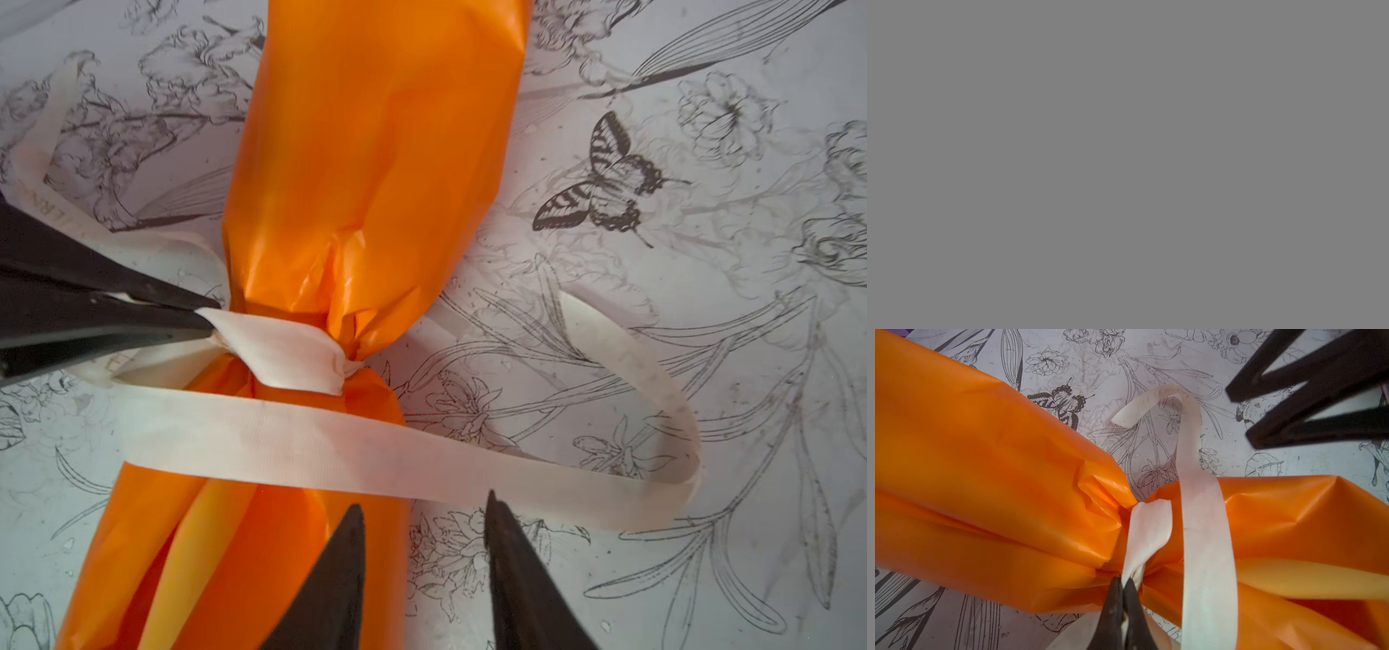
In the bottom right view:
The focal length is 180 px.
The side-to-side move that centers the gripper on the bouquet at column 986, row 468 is 0.07 m to the left.
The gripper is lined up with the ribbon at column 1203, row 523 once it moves 0.05 m to the right and 0.03 m up.
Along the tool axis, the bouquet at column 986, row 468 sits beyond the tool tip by 0.03 m.
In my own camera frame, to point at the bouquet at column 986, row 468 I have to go up.
